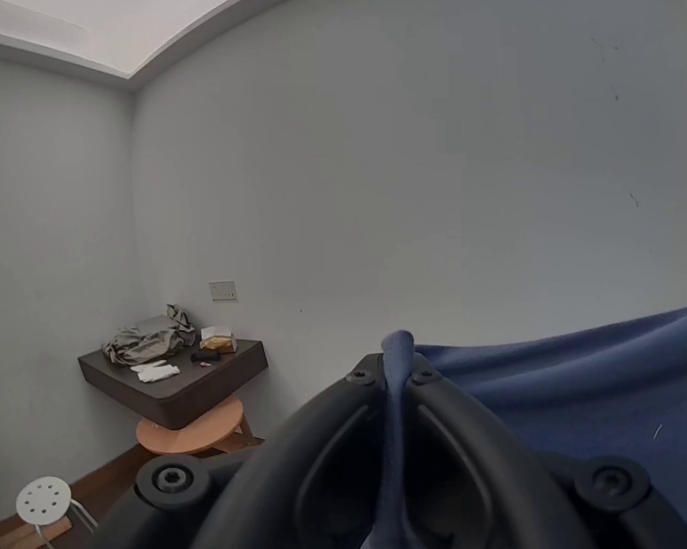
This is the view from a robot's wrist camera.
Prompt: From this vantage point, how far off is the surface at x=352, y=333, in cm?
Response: Around 123.6 cm

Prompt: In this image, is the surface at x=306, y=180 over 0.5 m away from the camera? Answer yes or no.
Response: Yes

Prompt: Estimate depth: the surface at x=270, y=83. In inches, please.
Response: Around 45.9 in

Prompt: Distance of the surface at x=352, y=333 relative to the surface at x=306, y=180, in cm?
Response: Around 64.2 cm

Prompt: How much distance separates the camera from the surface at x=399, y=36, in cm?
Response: Around 91.7 cm

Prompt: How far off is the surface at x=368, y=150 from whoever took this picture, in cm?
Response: Around 106.0 cm

